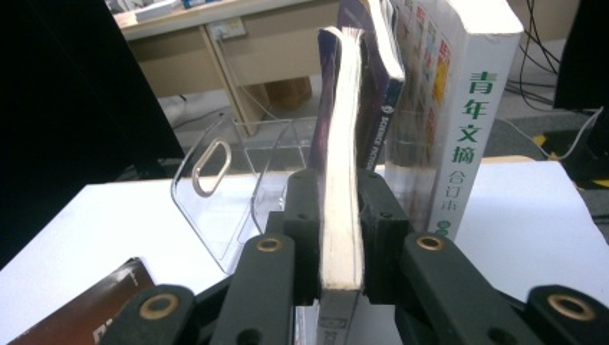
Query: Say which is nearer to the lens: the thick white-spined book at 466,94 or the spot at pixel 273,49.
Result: The thick white-spined book at 466,94.
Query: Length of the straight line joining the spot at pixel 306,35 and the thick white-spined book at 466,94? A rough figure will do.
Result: ~144 cm
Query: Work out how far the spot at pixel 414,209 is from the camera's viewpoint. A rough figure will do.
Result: It's roughly 21 cm from the lens.
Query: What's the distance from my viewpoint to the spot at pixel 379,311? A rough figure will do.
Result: Roughly 31 cm.
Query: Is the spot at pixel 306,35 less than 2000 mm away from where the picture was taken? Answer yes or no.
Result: Yes
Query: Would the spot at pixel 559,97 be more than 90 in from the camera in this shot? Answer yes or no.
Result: No
